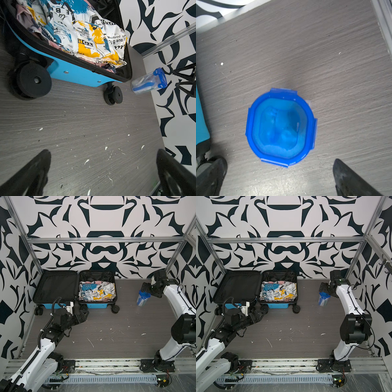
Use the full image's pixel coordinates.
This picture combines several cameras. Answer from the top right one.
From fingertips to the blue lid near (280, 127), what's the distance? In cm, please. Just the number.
4.5
